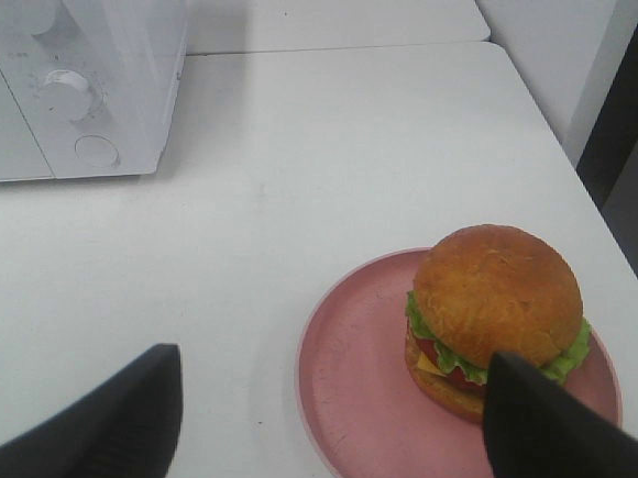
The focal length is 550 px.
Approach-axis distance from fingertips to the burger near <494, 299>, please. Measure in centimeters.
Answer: To be level with the burger near <494, 299>, the gripper must still advance 17.6 cm.
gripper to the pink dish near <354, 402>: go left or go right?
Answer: To bring the tool in line with the pink dish near <354, 402>, nudge it right.
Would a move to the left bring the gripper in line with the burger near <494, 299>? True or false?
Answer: false
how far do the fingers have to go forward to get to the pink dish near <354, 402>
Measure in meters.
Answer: For the fingertips to be even with the pink dish near <354, 402>, the arm must advance 0.200 m.
